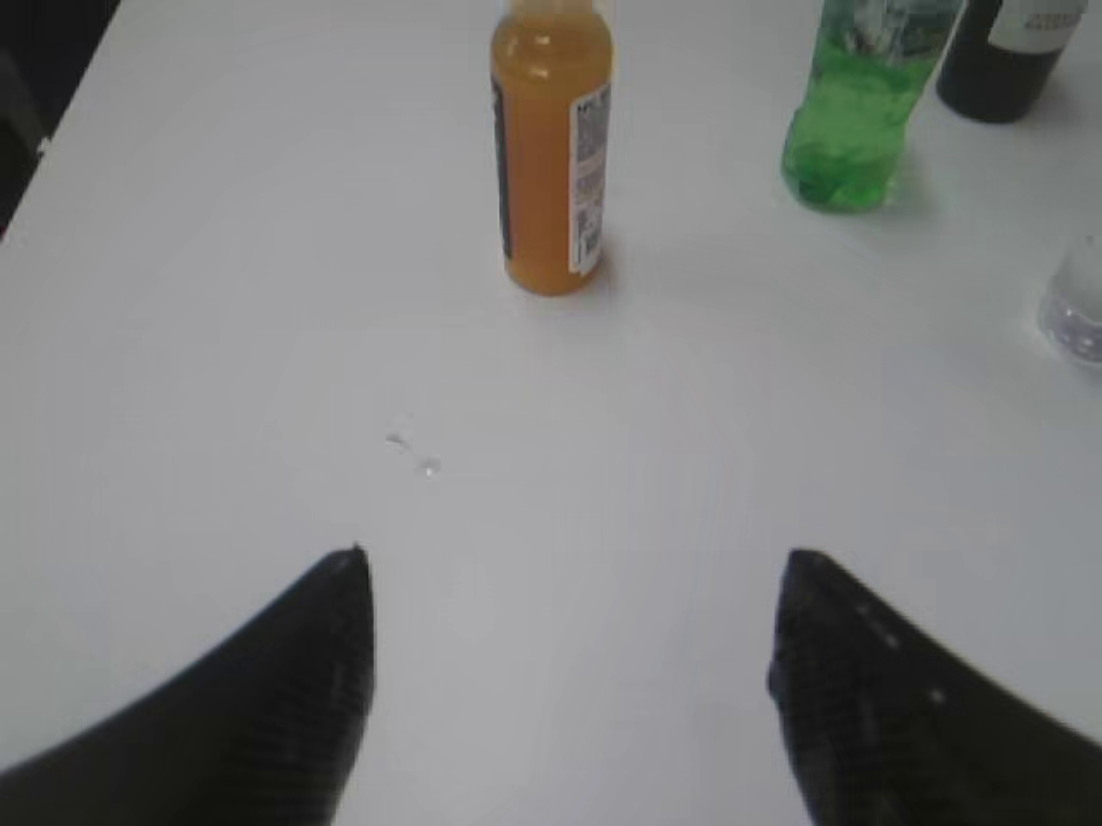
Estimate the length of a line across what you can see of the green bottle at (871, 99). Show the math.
Physical size ≈ 5.2 cm
Edge pixels: (809, 82), (911, 110)
Size in pixels = √((911 − 809)² + (110 − 82)²) = 106 px
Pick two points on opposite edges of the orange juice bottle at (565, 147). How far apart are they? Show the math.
Physical size ≈ 4.7 cm
Edge pixels: (498, 147), (605, 147)
Size in pixels = 605 − 498 = 107 px
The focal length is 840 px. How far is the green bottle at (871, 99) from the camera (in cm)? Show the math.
Depth = focal length × physical size ÷ size in pixels = 840 × 5.2 ÷ 106 = 41.2 cm
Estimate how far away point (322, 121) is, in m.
0.528
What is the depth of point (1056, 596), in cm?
35.2
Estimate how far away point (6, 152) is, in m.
0.685
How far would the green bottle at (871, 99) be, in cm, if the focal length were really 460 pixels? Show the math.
Depth = focal length × physical size ÷ size in pixels = 460 × 5.2 ÷ 106 = 22.6 cm
